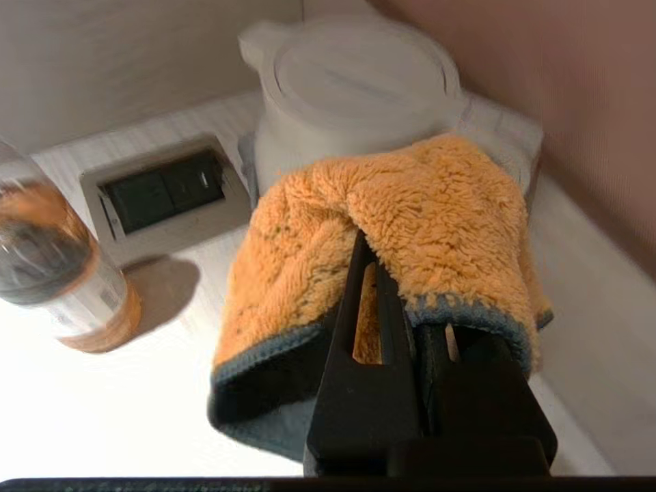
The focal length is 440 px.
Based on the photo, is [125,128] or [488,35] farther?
[125,128]

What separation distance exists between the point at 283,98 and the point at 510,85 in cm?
14.5

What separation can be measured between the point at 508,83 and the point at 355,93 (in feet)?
0.346

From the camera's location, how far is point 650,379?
242 millimetres

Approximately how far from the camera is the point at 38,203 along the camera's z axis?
0.810 ft

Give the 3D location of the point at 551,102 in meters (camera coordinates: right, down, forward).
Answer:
(0.131, -0.085, 0.246)

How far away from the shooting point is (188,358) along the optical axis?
35.5cm

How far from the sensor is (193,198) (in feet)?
1.427

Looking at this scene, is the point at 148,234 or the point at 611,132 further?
the point at 148,234

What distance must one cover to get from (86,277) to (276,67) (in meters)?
0.178

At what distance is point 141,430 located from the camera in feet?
1.069

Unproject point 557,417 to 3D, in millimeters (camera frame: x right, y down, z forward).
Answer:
(179, 134, 326)

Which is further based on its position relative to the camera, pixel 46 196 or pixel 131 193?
pixel 131 193

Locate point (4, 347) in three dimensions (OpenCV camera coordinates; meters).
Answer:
(-0.249, 0.079, 0.362)

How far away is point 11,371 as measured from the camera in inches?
13.85

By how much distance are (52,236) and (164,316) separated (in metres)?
0.132

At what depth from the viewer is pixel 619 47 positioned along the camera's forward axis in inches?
7.83

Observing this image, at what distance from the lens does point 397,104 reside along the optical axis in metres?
0.238

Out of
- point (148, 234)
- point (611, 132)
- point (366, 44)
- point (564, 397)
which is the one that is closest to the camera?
point (611, 132)

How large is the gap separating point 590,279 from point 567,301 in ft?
0.096

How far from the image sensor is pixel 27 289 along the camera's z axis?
27.2 centimetres

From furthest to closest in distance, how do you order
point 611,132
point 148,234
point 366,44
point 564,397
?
point 148,234 → point 564,397 → point 366,44 → point 611,132

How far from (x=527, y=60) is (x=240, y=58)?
1.080ft
